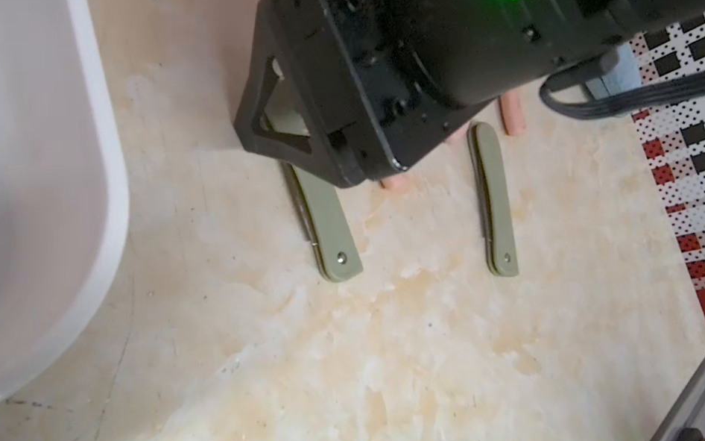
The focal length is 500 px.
In this image, is the spot at column 258, row 432 over 10 centimetres away from the camera? Answer yes or no. Yes
In this image, is the spot at column 211, row 77 over 10 centimetres away from the camera? Answer yes or no. Yes
In this image, is the spot at column 492, row 368 over 40 centimetres away from the camera? Answer yes or no. No
